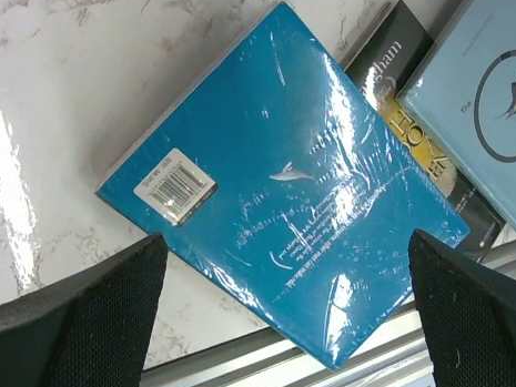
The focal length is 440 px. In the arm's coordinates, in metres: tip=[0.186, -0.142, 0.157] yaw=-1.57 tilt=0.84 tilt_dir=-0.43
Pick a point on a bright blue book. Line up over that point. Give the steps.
Bright blue book: at (274, 181)
Spot straight below the gripper: (201, 192)
Error right in the picture ≈ 0.044 m
Error up in the picture ≈ 0.005 m
Picture right, in the arm's axes = (cos(yaw), sin(yaw)) = (cos(-1.57), sin(-1.57)) = (0.001, -1.000)
Picture up, in the arm's axes = (-sin(yaw), cos(yaw)) = (1.000, 0.001)
Move = error right × picture right + error up × picture up = 0.044 × (0.001, -1.000) + 0.005 × (1.000, 0.001) = (0.005, -0.044) m
New position = tip + move = (0.186, -0.142) + (0.005, -0.044) = (0.191, -0.186) m
Length of the move = √(0.005² + (-0.044)²) = 0.044 m
Lined up before moving (within 0.02 m)? 0.044 ≥ 0.02, so no
